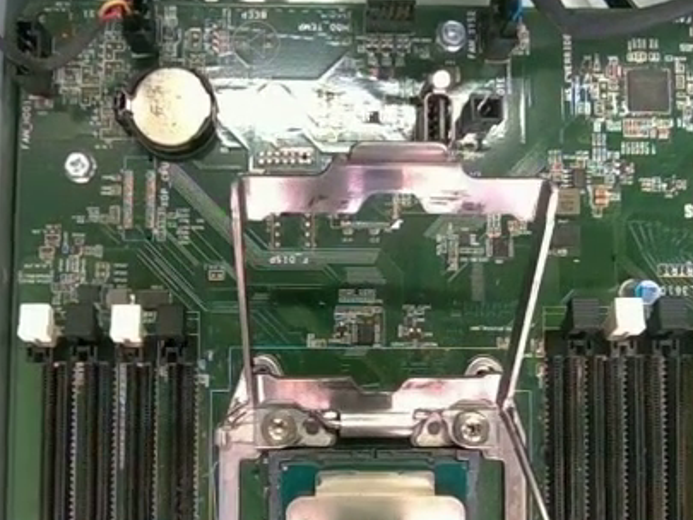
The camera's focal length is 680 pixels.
Query: What's the camera depth reading for the spot at pixel 580,108?
Result: around 18.0 cm
Query: Q: distance between the spot at pixel 320,377 and the spot at pixel 580,108?
Result: around 9.7 cm
Query: Does the spot at pixel 0,82 fall at a range of less than 9 cm from the camera?
Result: no
Query: How far back from the lens is the spot at pixel 558,118?
Result: around 17.9 cm
Query: From the camera, how far is the spot at pixel 683,38?
Result: around 18.4 cm
Query: Looking at this photo, what's the depth of the spot at pixel 320,377?
Result: around 16.8 cm
